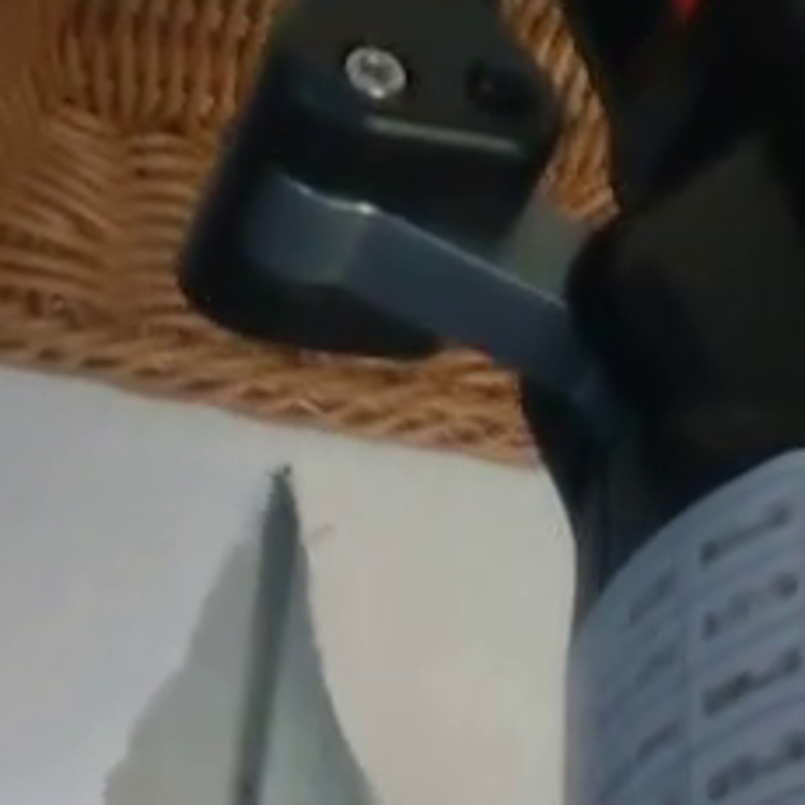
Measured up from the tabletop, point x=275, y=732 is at 0.0 cm.
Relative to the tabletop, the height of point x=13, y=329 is 6.3 cm.
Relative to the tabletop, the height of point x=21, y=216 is 4.3 cm.
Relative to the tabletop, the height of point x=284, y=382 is 6.2 cm.
